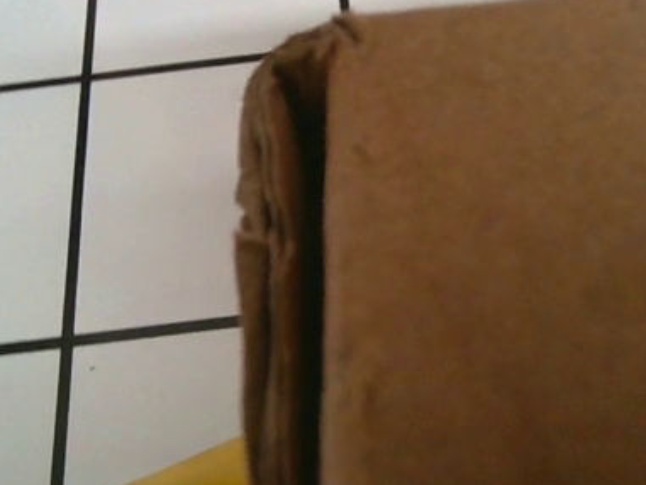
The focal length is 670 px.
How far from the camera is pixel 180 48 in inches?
9.93

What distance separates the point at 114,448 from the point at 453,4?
19.4cm

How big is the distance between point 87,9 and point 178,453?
0.17m

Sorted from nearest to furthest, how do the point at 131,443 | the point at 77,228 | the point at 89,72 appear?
the point at 131,443 < the point at 77,228 < the point at 89,72

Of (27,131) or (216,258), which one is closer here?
(216,258)

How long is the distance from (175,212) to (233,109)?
0.04m

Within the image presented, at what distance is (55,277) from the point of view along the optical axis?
0.721 feet

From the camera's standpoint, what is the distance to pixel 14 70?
0.25 meters

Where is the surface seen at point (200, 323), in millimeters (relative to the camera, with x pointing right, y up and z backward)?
(-37, -25, -210)

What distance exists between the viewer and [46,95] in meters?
0.25

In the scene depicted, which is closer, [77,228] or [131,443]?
[131,443]

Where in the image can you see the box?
[590, 297]

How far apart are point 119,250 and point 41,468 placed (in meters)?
0.07

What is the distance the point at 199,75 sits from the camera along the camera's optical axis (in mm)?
246

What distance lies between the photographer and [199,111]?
0.24 m

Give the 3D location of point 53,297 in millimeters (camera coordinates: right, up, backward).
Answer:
(-85, -17, -217)

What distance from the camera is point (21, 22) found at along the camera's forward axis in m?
0.26

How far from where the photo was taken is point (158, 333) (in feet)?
0.69
